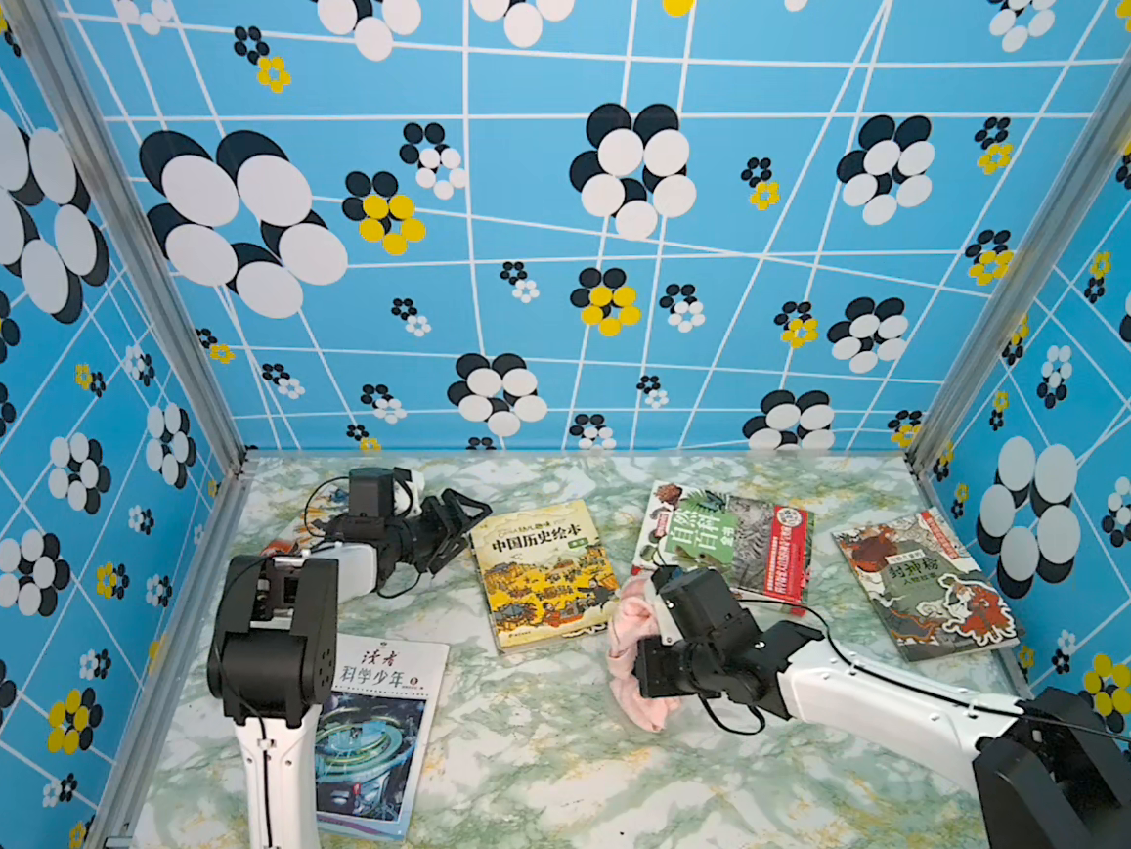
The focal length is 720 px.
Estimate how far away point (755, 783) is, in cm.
87.8
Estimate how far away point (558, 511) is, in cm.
114.9
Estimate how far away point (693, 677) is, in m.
0.759
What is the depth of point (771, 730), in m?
0.920
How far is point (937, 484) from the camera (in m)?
1.225
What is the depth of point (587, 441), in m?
1.249
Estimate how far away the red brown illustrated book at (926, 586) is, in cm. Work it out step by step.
Edges: (885, 519), (966, 654)
Actual size ≈ 22.8 cm
Size in the image = √((966 − 885)² + (654 − 519)²) = 157 px
Depth = focal length × actual size ÷ size in the image = 720 × 22.8 ÷ 157 = 104.6 cm
